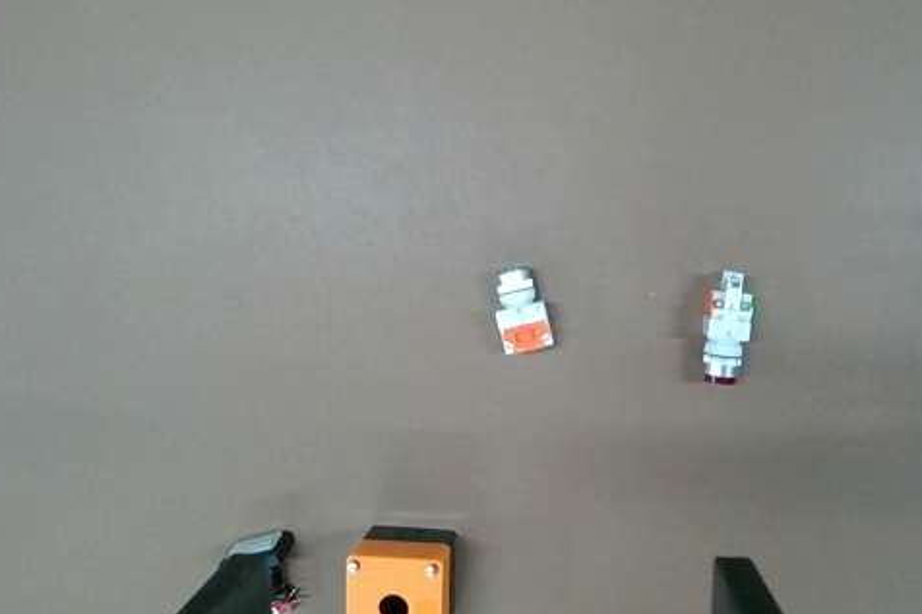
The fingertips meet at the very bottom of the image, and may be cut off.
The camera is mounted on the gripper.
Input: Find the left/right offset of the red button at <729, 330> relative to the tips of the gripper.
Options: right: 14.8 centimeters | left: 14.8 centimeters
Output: right: 14.8 centimeters
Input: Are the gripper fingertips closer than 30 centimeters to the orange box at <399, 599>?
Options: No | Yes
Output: No
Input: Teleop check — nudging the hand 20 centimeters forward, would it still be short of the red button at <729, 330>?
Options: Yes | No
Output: Yes
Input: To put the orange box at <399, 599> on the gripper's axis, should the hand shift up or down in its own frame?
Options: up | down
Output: down
